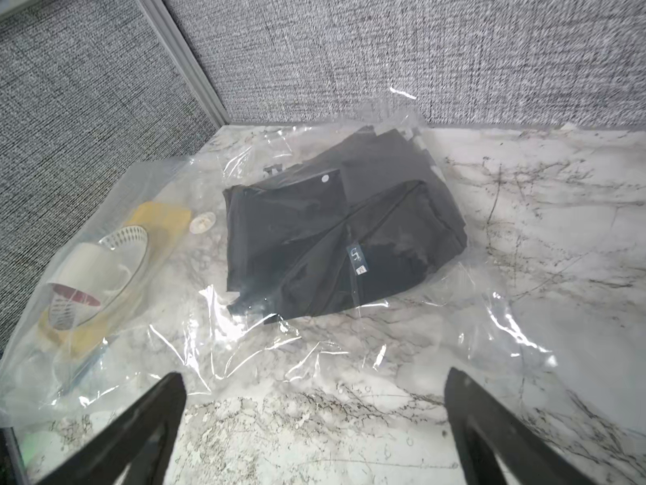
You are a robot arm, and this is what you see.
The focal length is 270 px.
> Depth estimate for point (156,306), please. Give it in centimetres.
45.4 centimetres
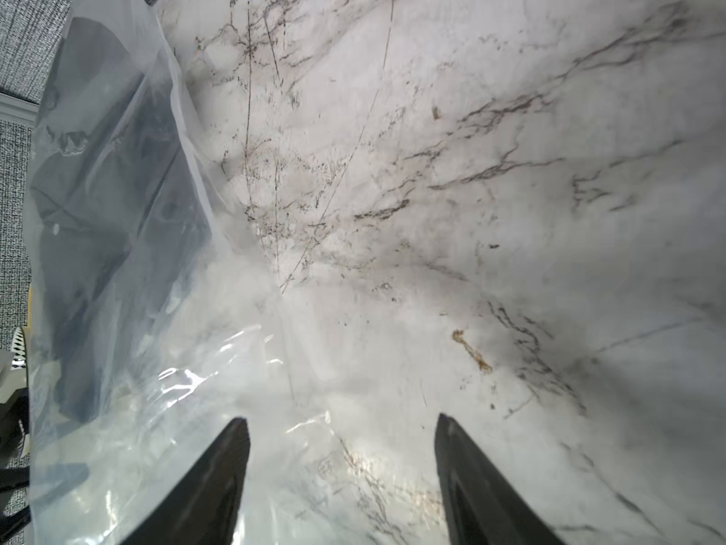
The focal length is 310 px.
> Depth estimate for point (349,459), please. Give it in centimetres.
15.7 centimetres
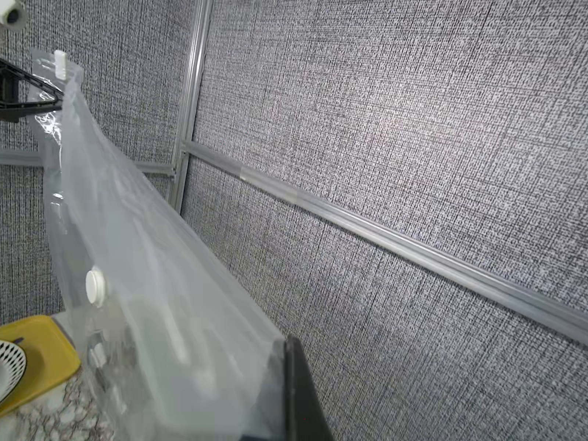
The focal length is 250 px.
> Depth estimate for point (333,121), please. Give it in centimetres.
51.9 centimetres
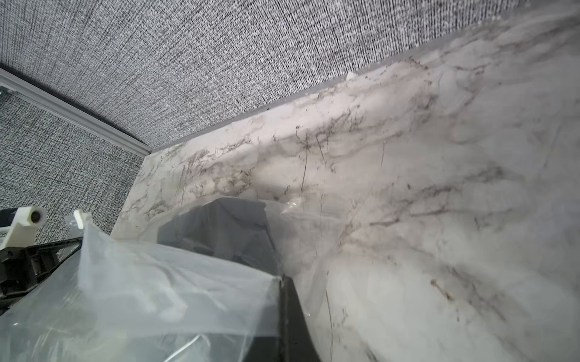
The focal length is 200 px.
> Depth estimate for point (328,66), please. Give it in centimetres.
31.8 centimetres
